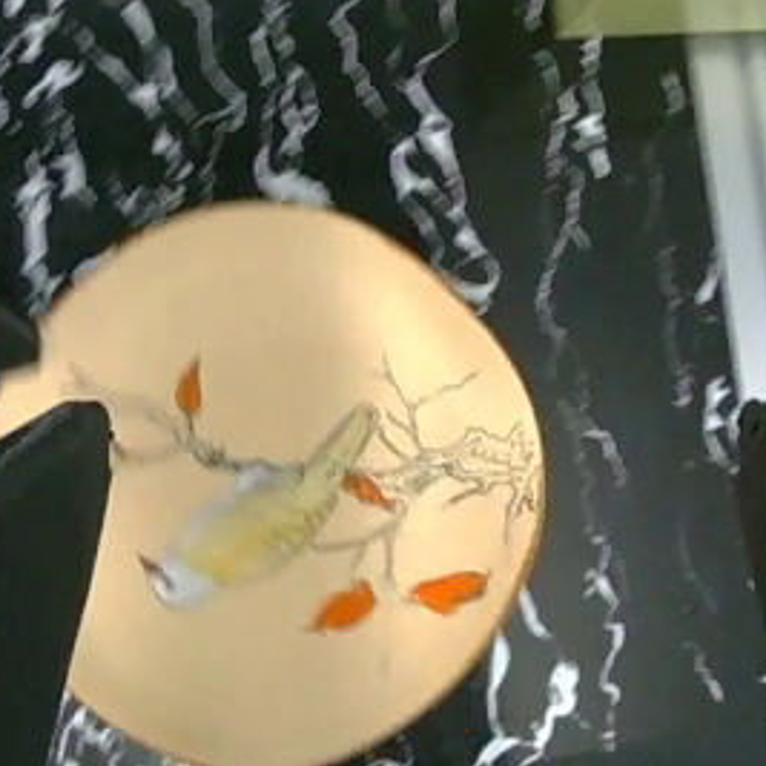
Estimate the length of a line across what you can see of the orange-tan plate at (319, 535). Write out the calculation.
True size ≈ 20.6 cm
Opposite edges: (185, 217), (371, 745)
Apparent size = √((371 - 185)² + (745 - 217)²) = 560 px
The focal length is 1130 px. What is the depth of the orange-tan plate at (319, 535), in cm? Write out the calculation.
Distance from the camera = focal length · true size / apparent size = 1130 · 20.6 / 560 = 41.6 cm
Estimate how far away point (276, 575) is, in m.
0.415
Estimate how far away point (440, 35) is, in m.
0.470
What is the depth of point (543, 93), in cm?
47.5
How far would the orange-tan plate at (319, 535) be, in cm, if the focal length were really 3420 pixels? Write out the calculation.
Distance from the camera = focal length · true size / apparent size = 3420 · 20.6 / 560 = 125.8 cm
